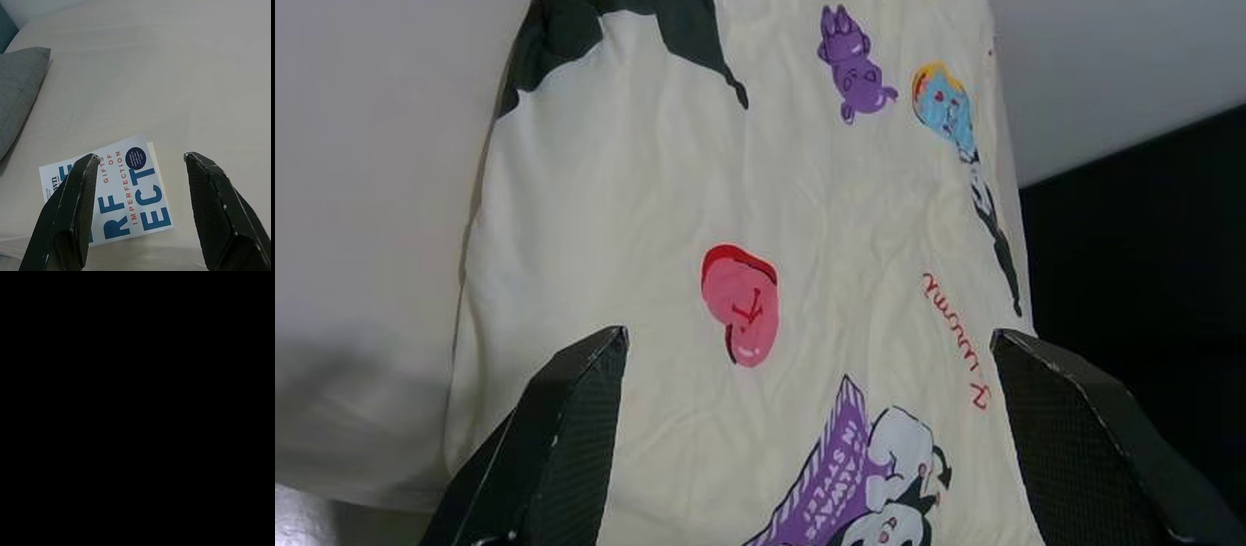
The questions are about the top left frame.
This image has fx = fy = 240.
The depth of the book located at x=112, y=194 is 36.0 centimetres.
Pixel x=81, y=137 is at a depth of 47.8 centimetres.
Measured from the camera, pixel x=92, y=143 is 46.0 centimetres away.
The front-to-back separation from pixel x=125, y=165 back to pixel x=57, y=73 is 27.5 centimetres.
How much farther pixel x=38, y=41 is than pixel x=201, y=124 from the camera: 36.9 centimetres.
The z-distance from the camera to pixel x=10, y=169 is 50.2 centimetres.
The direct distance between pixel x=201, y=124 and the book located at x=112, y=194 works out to 20.1 centimetres.
